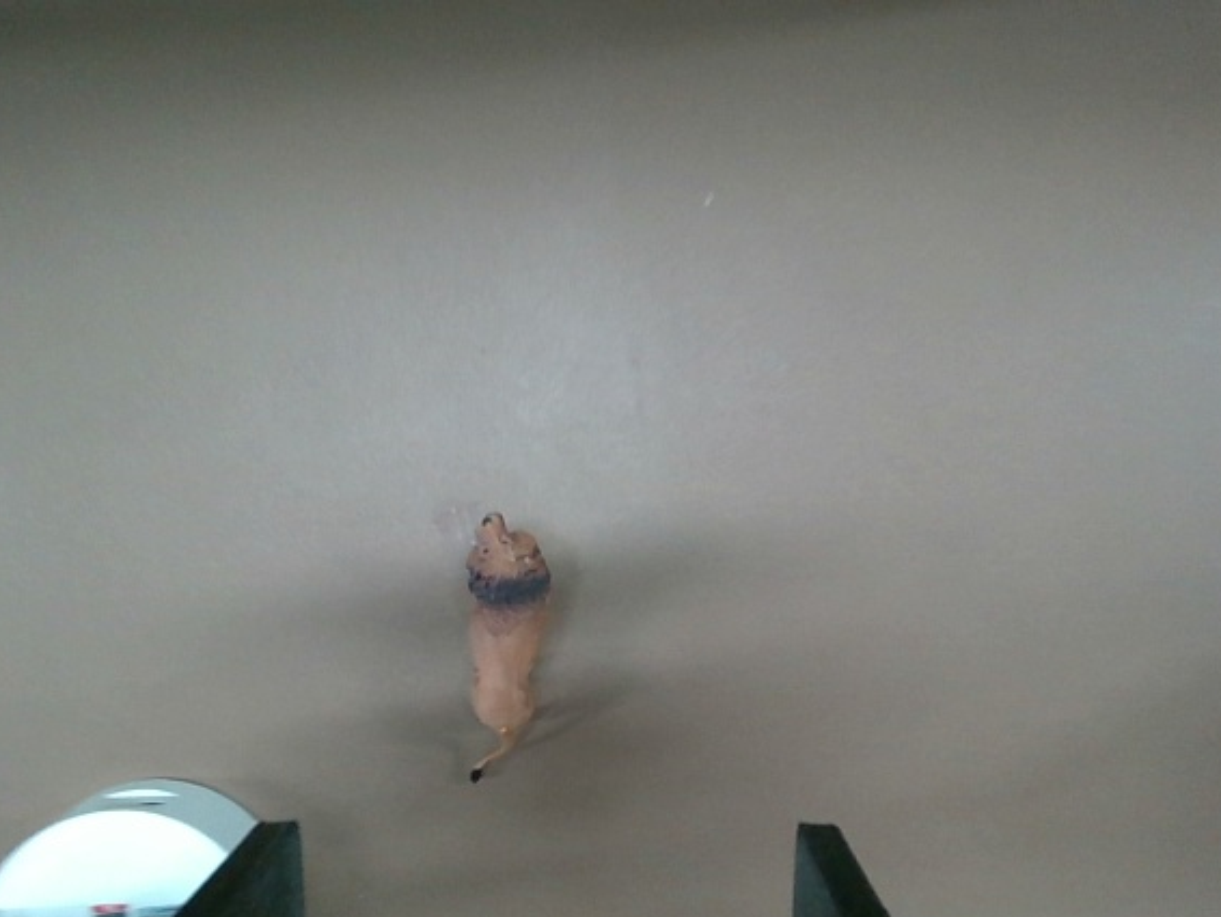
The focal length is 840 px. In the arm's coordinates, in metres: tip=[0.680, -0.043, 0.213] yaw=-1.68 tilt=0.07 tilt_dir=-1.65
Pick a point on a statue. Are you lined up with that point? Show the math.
Statue: pixel (505, 644)
Going straight down, the gripper lands at: (550, 620)
Gap right in the image ≈ -0.018 m
Gap up in the image ≈ 0.001 m
Image right, in the arm's axes = (cos(yaw), sin(yaw)) = (cos(-1.68), sin(-1.68)) = (-0.109, -0.994)
Image up, in the arm's axes = (-sin(yaw), cos(yaw)) = (0.994, -0.109)
Move = gap right · image right + gap up · image up = -0.018 · (-0.109, -0.994) + 0.001 · (0.994, -0.109) = (0.003, 0.018) m
New position = tip + move = (0.680, -0.043) + (0.003, 0.018) = (0.683, -0.025) m
Length of the move = √(0.003² + 0.018²) = 0.018 m
Lined up (within 0.02 m)? 0.018 < 0.02, so yes
